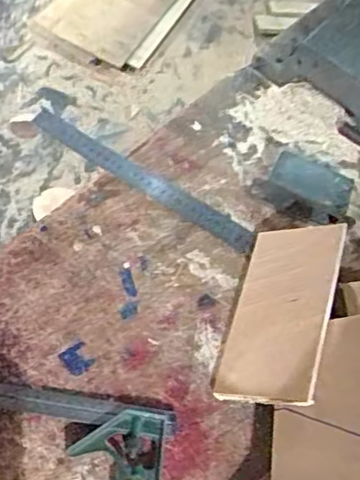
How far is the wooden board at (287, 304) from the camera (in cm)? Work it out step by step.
Endpoints: (297, 228), (260, 404)
Physical size: about 17.4 cm
Apparent size = sqrt((297 - 260)^2 + (404 - 228)^2) = 180 px
Focal length: about 580 px
Depth = focal length * physical size / apparent size = 580 * 17.4 / 180 = 56.1 cm
